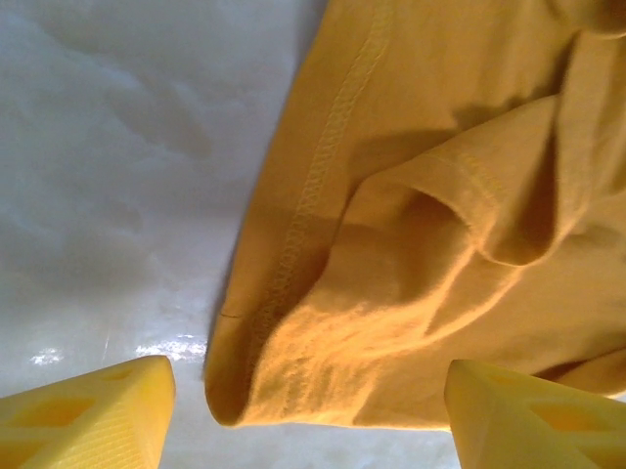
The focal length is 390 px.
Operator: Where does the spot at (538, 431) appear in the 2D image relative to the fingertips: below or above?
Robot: The spot at (538, 431) appears below the fingertips in the 2D image.
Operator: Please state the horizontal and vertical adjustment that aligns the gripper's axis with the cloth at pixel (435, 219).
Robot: The move is 1.7 inches to the right and 0.8 inches up.
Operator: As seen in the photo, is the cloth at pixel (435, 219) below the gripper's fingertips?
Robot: No.
